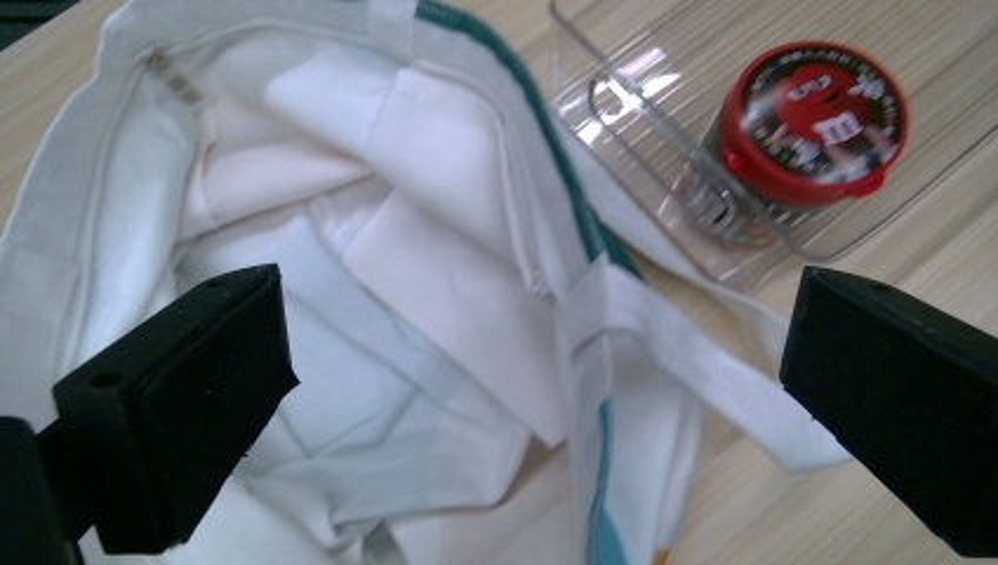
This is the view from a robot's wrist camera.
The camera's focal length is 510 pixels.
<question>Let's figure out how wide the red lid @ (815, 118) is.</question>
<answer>I'd say 6.6 centimeters.</answer>
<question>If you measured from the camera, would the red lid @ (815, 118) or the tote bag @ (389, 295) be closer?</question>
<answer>Closer: the red lid</answer>
